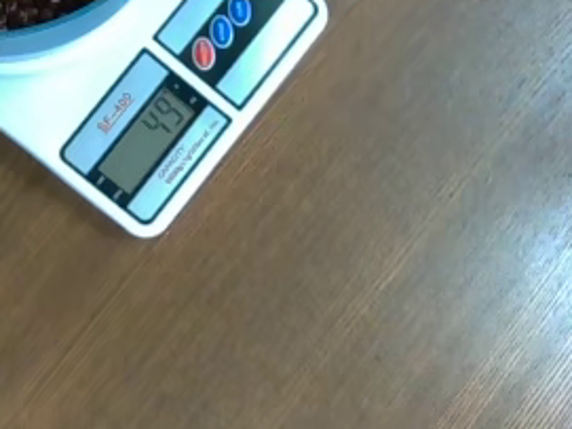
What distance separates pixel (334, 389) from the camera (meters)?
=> 0.347 m
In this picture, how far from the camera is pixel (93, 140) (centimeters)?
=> 31.9 cm
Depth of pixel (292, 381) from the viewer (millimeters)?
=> 343 mm
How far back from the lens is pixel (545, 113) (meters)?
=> 0.391 m
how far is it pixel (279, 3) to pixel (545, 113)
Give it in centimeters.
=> 15.2 cm
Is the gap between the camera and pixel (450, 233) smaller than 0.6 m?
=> Yes
